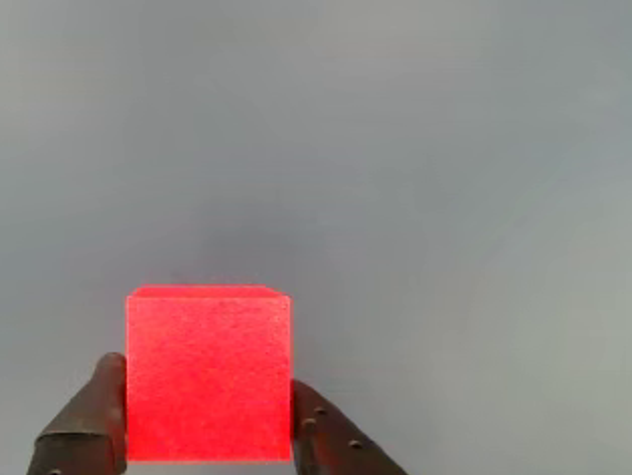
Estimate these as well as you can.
point (580, 137) camera depth:
191mm
point (594, 302) depth estimate:
188mm
point (371, 75) distance from viewpoint:
176mm
point (580, 137) ↔ point (419, 7) distance:
68mm
distance from camera to point (373, 143):
175mm
point (508, 65) depth (from camera):
186mm
